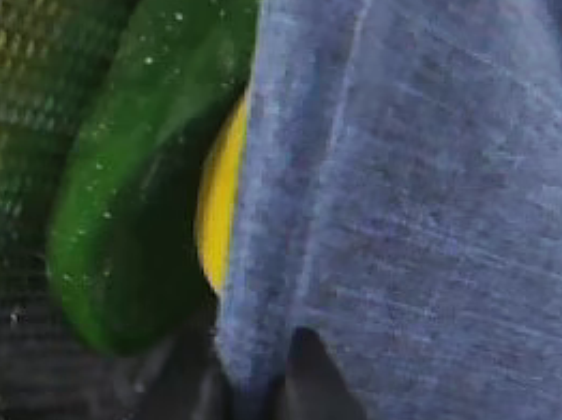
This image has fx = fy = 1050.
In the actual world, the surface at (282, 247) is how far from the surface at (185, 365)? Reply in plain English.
The estimated distance from the surface at (185, 365) to the surface at (282, 247) is 0.6 in.
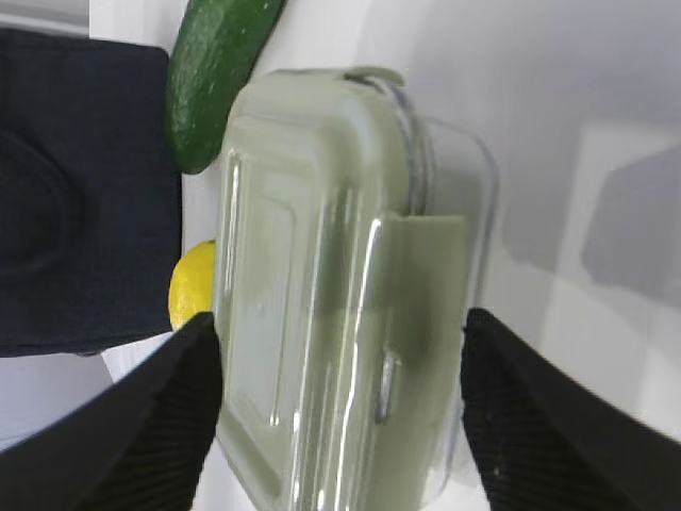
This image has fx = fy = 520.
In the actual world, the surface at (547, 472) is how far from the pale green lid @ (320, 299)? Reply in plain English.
The estimated distance from the pale green lid @ (320, 299) to the surface at (547, 472) is 2.5 in.
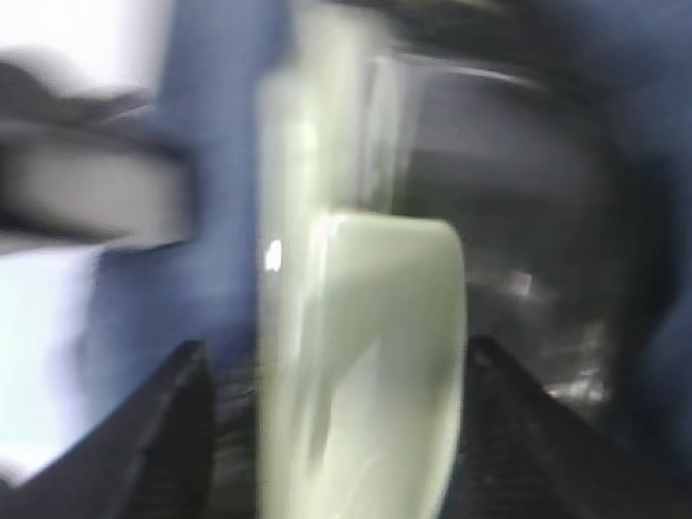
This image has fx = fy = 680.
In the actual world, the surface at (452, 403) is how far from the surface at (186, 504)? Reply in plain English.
The estimated distance from the surface at (186, 504) to the surface at (452, 403) is 1.8 in.
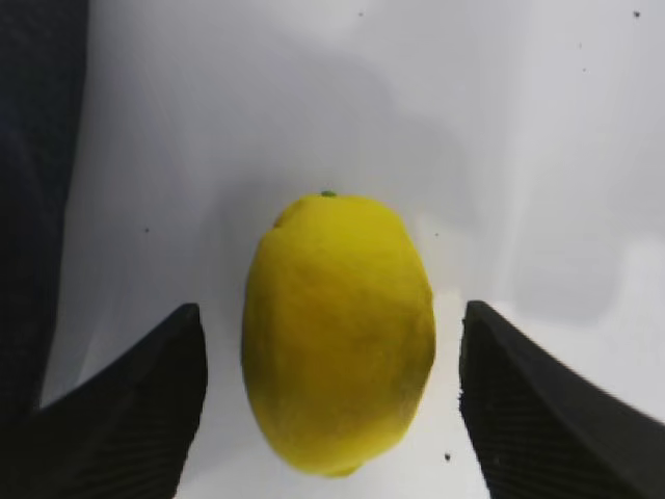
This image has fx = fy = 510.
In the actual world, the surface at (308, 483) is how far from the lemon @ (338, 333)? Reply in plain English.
The estimated distance from the lemon @ (338, 333) to the surface at (308, 483) is 2.7 in.
